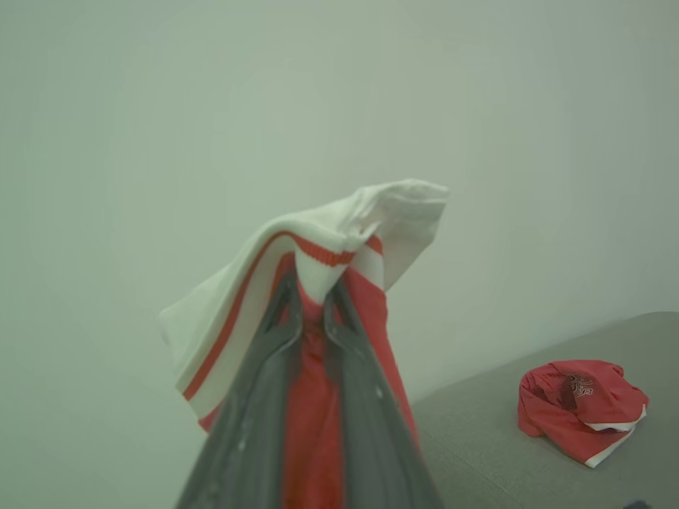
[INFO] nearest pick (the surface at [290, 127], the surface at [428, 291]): The surface at [290, 127]
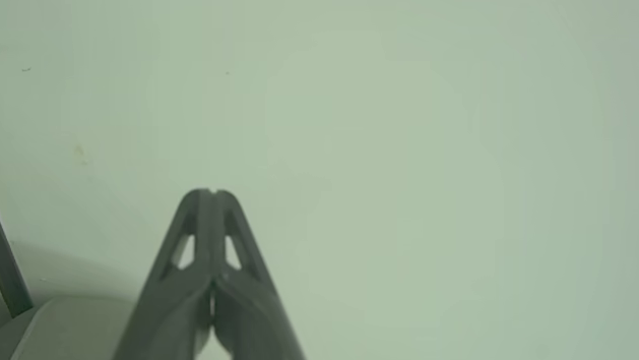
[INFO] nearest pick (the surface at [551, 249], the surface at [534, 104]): The surface at [534, 104]
